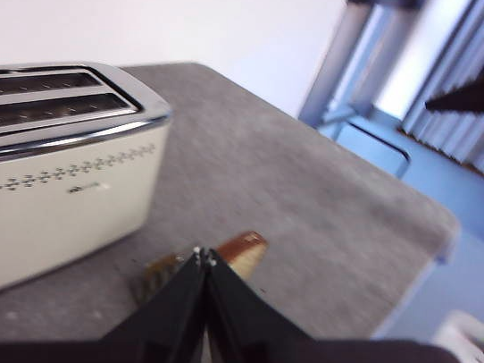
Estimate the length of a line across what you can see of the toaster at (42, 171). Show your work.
Real size: about 22.2 cm
Edges: (41, 63), (44, 272)
Size in the image = sqrt((44 - 41)^2 + (272 - 63)^2) = 209 px
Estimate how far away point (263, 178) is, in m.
0.72
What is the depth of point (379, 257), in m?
0.62
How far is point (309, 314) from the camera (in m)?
0.49
